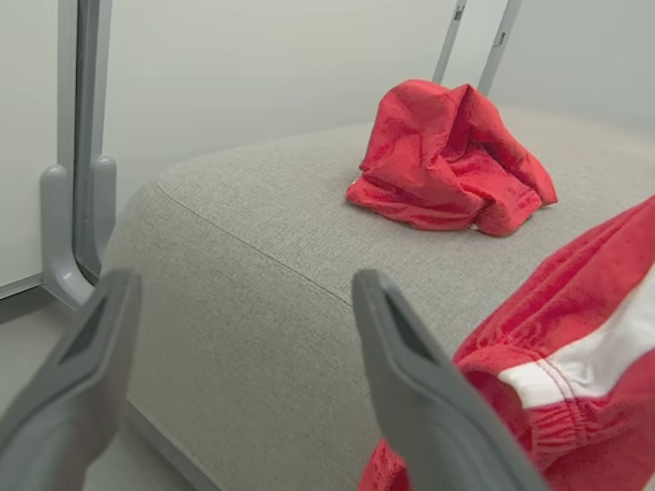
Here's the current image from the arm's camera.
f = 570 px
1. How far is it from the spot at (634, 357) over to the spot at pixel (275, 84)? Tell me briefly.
Looks like 0.914 metres.
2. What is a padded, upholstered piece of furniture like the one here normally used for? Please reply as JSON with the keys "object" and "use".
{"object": "padded upholstered furniture", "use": "sitting or resting on"}
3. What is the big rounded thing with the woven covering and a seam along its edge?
It looks like a padded, fabric-covered seat or ottoman in a light grey-beige color.
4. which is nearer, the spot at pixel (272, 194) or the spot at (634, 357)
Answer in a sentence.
It looks like the spot at (634, 357) is nearer.
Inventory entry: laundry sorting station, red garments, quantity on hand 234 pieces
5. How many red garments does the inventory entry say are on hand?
The entry lists 234 pieces on hand.
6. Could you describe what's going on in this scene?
A crumpled red cloth item lies on a light grey upholstered surface, with another red fabric piece with a white stripe at the right. Two grey gripper fingers reach in from the bottom, and pale panels with grey frames stand behind.
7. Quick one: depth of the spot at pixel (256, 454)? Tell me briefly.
0.446 metres or so.
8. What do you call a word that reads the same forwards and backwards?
A palindrome
